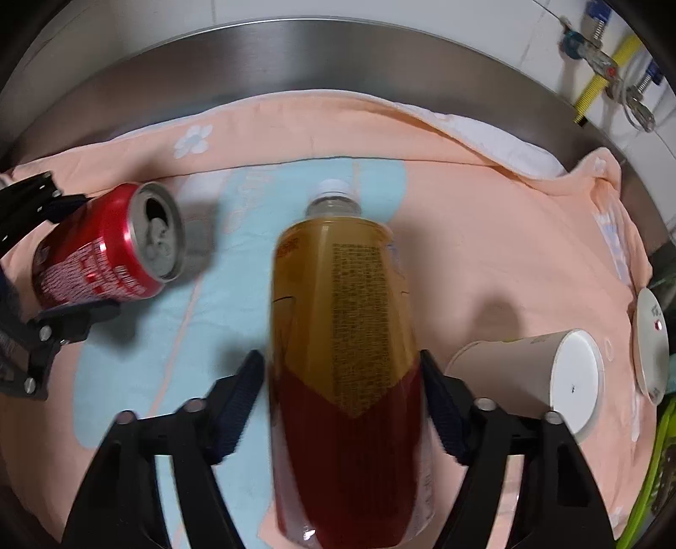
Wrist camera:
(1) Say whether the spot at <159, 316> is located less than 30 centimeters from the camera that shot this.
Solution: Yes.
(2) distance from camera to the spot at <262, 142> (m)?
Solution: ~0.192 meters.
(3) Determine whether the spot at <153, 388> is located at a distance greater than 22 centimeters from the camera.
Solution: No.
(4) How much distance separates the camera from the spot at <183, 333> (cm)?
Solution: ~14.1 centimeters.
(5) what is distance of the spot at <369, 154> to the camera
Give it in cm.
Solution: ~20.8 centimeters.
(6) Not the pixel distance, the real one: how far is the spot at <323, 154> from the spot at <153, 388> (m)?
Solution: ~0.219 meters.
